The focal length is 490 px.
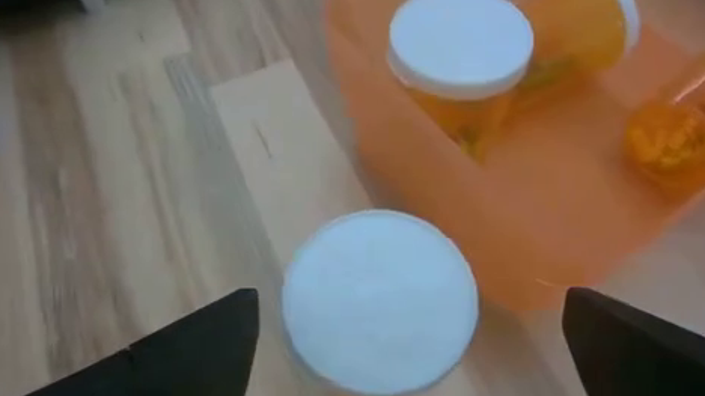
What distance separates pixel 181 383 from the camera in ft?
0.233

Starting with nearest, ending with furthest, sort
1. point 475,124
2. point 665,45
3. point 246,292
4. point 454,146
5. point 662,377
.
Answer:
point 662,377
point 246,292
point 454,146
point 475,124
point 665,45

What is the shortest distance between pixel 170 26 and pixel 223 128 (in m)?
0.085

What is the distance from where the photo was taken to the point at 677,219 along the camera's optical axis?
0.616ft

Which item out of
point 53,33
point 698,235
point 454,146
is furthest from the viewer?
point 53,33

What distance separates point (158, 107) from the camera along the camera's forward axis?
9.40 inches

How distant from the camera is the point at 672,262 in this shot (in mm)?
183

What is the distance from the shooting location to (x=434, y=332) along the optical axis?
10.5 cm

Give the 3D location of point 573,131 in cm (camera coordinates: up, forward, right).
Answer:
(3.0, 21.8, 10.0)

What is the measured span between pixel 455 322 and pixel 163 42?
0.230 meters

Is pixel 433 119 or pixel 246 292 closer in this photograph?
pixel 246 292

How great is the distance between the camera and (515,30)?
0.517 ft

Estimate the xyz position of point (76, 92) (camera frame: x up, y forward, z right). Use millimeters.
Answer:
(52, 247, -138)

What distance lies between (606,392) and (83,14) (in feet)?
1.020

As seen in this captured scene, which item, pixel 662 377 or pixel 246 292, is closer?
pixel 662 377

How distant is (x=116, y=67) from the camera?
0.256m

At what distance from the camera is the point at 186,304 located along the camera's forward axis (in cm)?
18.2

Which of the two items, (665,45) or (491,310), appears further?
(665,45)

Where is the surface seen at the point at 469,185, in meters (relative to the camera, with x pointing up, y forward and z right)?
(0.004, 0.149, 0.036)

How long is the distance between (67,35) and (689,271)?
0.322m

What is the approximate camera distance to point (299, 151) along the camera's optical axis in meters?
0.221

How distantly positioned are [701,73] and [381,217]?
0.487ft
